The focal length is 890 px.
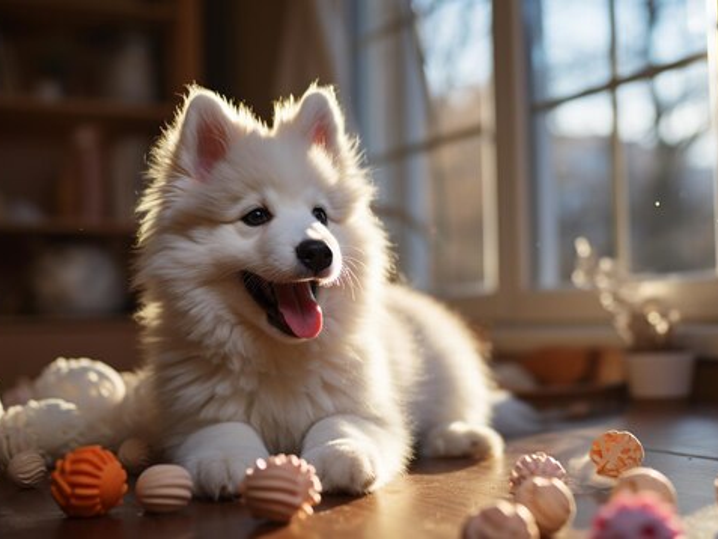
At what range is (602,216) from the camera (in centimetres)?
228

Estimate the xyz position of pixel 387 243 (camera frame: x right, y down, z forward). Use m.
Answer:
(0.04, -0.04, 1.37)

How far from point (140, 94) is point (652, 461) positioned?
2700 mm

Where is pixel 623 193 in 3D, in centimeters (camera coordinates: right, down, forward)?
(66, -19, 219)

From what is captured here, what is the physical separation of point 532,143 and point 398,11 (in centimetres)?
85

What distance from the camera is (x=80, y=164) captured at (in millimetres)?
3210

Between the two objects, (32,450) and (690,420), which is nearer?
(32,450)

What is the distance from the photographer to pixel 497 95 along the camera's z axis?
2496 millimetres

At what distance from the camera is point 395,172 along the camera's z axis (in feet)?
9.96

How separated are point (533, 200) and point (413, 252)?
1.96 ft

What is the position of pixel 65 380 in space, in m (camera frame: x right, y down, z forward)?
(-0.47, 0.18, 1.44)

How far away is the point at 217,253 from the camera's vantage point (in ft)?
3.81

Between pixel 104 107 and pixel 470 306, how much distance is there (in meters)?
1.52

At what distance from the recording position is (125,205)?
3305mm

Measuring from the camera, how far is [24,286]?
327 cm

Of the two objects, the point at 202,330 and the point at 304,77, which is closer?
the point at 202,330

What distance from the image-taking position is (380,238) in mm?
1335

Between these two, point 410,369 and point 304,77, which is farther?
point 304,77

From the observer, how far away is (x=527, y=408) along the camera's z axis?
171cm

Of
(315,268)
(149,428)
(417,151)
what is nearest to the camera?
(315,268)

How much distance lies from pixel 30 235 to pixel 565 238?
1953mm

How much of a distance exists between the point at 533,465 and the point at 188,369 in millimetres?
480

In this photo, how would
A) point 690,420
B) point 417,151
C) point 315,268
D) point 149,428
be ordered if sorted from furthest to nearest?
point 417,151, point 690,420, point 149,428, point 315,268
